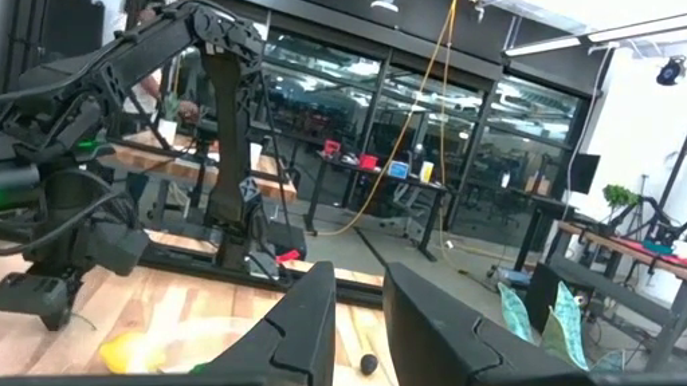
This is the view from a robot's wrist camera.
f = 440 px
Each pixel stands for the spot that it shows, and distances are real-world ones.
Between the spot at pixel (369, 204) and the spot at pixel (275, 288), the distance is 13.2 ft.
The spot at pixel (540, 95) has a depth from the camera of 15.8 ft.
As the crow flies, the spot at pixel (51, 134) to the spot at pixel (568, 237) is 12.5 ft.
The spot at pixel (501, 170) has a depth from the camera of 16.1 ft.
In this photo, of the spot at pixel (369, 204) and the spot at pixel (51, 134), the one closer to the camera is the spot at pixel (51, 134).
The real-world distance between the spot at pixel (603, 67) and the spot at pixel (501, 170) is approximately 4.9 ft.
